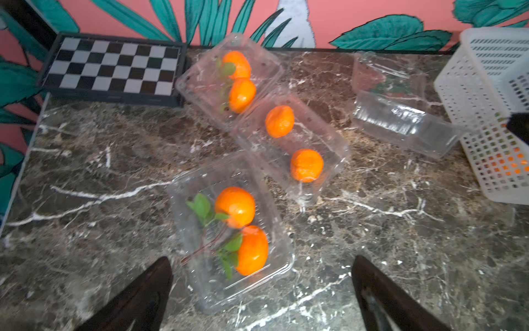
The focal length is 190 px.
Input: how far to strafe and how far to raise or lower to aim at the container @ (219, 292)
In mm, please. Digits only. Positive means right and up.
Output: [-61, -207]
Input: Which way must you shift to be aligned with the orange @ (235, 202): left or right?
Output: left
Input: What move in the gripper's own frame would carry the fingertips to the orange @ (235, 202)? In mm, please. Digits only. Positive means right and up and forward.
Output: [-34, -84, 152]
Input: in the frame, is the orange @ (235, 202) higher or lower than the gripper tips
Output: higher
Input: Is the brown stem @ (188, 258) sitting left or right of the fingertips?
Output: left
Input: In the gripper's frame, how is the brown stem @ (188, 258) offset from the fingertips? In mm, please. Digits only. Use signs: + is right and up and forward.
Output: [-113, -173, 135]
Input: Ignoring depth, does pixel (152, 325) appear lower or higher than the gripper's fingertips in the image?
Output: lower
